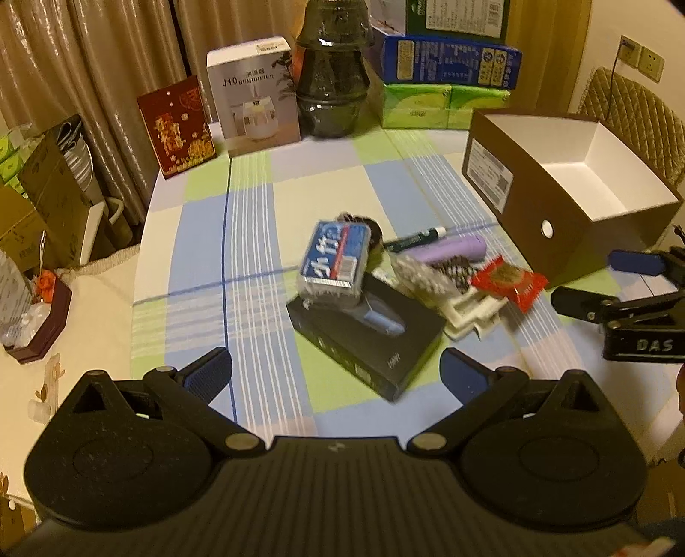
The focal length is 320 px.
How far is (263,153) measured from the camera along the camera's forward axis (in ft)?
1.728

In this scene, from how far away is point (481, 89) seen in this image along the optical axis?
49.2 cm

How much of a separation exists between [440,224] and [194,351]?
339 mm

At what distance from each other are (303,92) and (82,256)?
95.4 centimetres

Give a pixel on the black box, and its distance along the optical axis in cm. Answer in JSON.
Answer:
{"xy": [367, 339], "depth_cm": 26.3}

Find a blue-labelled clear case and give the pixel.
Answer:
[336, 259]

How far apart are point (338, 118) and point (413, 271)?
35.3cm

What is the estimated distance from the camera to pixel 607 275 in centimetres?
33.6

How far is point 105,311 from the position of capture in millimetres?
660

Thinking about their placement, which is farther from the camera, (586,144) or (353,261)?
(586,144)

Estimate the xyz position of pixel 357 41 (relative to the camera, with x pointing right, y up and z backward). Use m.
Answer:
(0.032, 0.355, -0.395)

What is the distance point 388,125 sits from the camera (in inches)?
21.78

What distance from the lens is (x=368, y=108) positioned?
24.30 inches

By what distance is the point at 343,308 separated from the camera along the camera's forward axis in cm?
28.3

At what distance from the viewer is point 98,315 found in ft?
2.140

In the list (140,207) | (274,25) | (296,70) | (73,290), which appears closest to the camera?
(296,70)

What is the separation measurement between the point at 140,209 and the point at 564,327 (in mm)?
1775

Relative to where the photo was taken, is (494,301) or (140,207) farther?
(140,207)

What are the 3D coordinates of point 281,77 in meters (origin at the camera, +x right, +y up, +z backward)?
(-0.088, 0.311, -0.436)
